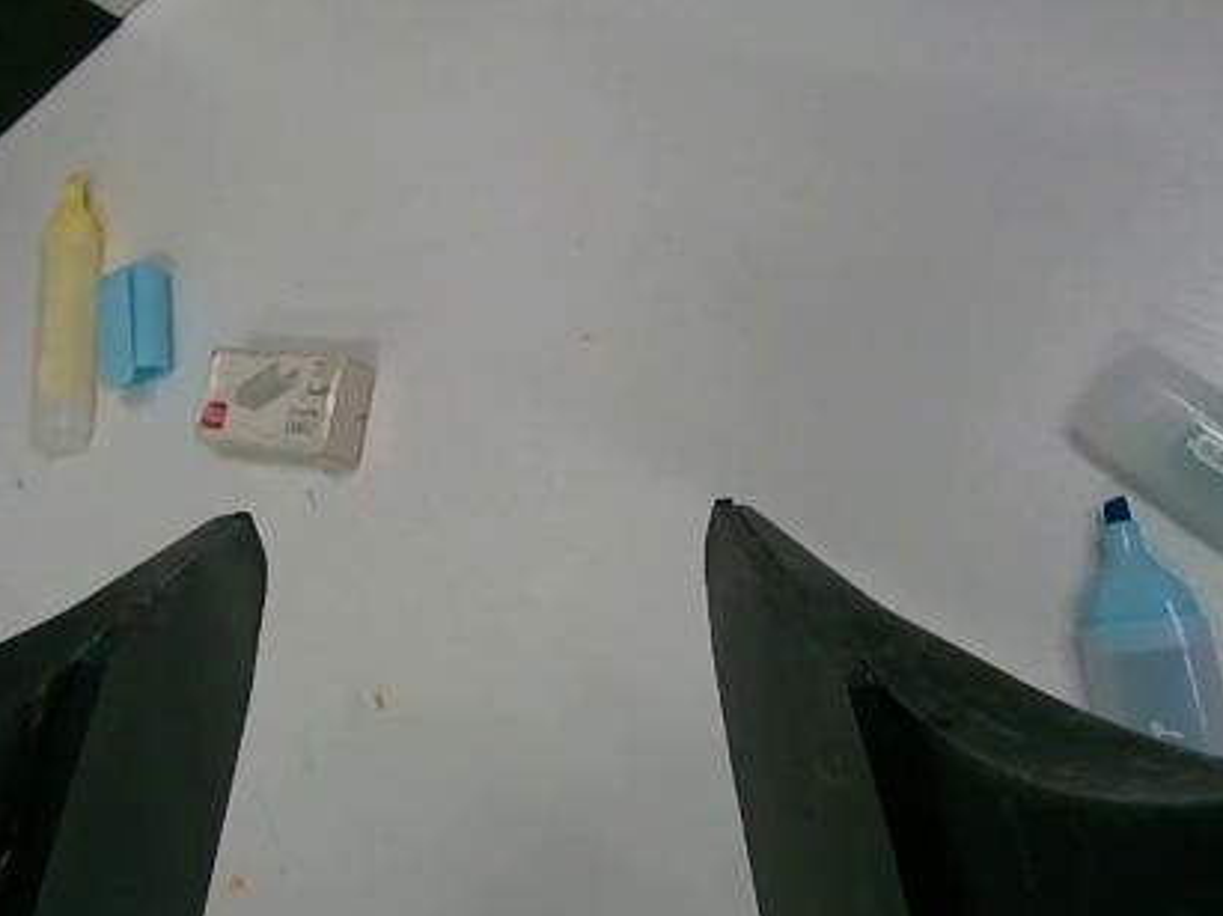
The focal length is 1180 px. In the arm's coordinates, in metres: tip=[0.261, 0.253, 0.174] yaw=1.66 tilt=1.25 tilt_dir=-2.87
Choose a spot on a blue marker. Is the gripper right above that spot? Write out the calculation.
Blue marker: pixel (1144, 646)
Going straight down, the gripper lands at: (823, 643)
Gap right in the picture ≈ 0.067 m
Gap up in the picture ≈ -0.006 m
Picture right, in the arm's axes = (cos(yaw), sin(yaw)) = (cos(1.66), sin(1.66)) = (-0.089, 0.996)
Picture up, in the arm's axes = (-sin(yaw), cos(yaw)) = (-0.996, -0.089)
Move = gap right × picture right + gap up × picture up = 0.067 × (-0.089, 0.996) + (-0.006) × (-0.996, -0.089) = (0.000, 0.067) m
Target = tip + move = (0.261, 0.253) + (0.000, 0.067) = (0.261, 0.320) m
Length of the move = √(0.000² + 0.067²) = 0.067 m
Lined up (within 0.02 m)? 0.067 ≥ 0.02, so no
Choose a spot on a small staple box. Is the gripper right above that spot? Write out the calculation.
Small staple box: pixel (281, 402)
Going straight down, the gripper lands at: (823, 643)
Gap right in the picture ≈ -0.148 m
Gap up in the picture ≈ 0.077 m
Picture right, in the arm's axes = (cos(yaw), sin(yaw)) = (cos(1.66), sin(1.66)) = (-0.089, 0.996)
Picture up, in the arm's axes = (-sin(yaw), cos(yaw)) = (-0.996, -0.089)
Move = gap right × picture right + gap up × picture up = -0.148 × (-0.089, 0.996) + 0.077 × (-0.996, -0.089) = (-0.064, -0.154) m
Target = tip + move = (0.261, 0.253) + (-0.064, -0.154) = (0.197, 0.099) m
Length of the move = √((-0.064)² + (-0.154)²) = 0.167 m
Lined up (within 0.02 m)? 0.167 ≥ 0.02, so no
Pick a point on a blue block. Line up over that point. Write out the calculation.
Blue block: pixel (135, 316)
Going straight down, the gripper lands at: (823, 643)
Gap right in the picture ≈ -0.212 m
Gap up in the picture ≈ 0.117 m
Picture right, in the arm's axes = (cos(yaw), sin(yaw)) = (cos(1.66), sin(1.66)) = (-0.089, 0.996)
Picture up, in the arm's axes = (-sin(yaw), cos(yaw)) = (-0.996, -0.089)
Move = gap right × picture right + gap up × picture up = -0.212 × (-0.089, 0.996) + 0.117 × (-0.996, -0.089) = (-0.098, -0.222) m
Target = tip + move = (0.261, 0.253) + (-0.098, -0.222) = (0.163, 0.031) m
Length of the move = √((-0.098)² + (-0.222)²) = 0.243 m
Lined up before moving (within 0.02 m)? 0.243 ≥ 0.02, so no
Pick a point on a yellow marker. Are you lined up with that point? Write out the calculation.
Yellow marker: pixel (66, 316)
Going straight down, the gripper lands at: (823, 643)
Gap right in the picture ≈ -0.248 m
Gap up in the picture ≈ 0.126 m
Picture right, in the arm's axes = (cos(yaw), sin(yaw)) = (cos(1.66), sin(1.66)) = (-0.089, 0.996)
Picture up, in the arm's axes = (-sin(yaw), cos(yaw)) = (-0.996, -0.089)
Move = gap right × picture right + gap up × picture up = -0.248 × (-0.089, 0.996) + 0.126 × (-0.996, -0.089) = (-0.103, -0.258) m
Target = tip + move = (0.261, 0.253) + (-0.103, -0.258) = (0.158, -0.005) m
Length of the move = √((-0.103)² + (-0.258)²) = 0.278 m
Lined up (within 0.02 m)? 0.278 ≥ 0.02, so no
